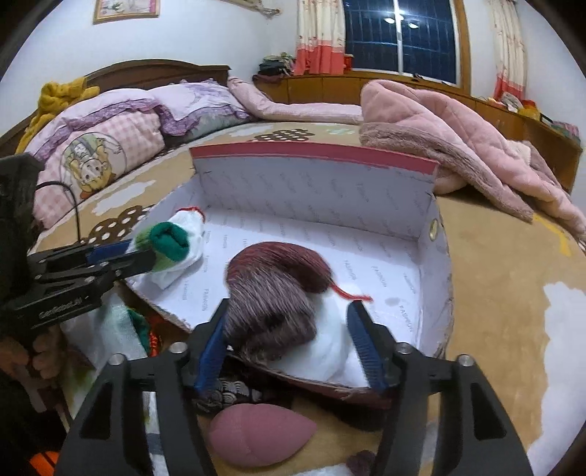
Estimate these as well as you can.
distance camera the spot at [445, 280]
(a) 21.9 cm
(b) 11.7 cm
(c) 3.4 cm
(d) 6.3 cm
(b) 11.7 cm

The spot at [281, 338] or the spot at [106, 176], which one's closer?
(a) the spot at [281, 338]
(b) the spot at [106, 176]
(a) the spot at [281, 338]

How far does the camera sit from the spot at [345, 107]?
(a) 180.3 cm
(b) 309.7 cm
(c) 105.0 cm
(c) 105.0 cm

